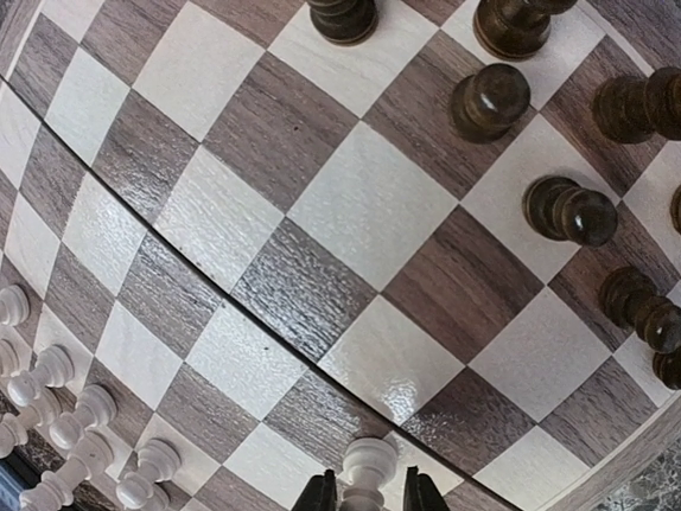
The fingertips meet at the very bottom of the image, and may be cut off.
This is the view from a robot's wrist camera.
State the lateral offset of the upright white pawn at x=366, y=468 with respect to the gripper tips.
Roughly 1 mm to the left for the upright white pawn at x=366, y=468.
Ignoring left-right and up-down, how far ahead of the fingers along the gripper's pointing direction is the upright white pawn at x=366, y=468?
About 11 mm along the axis.
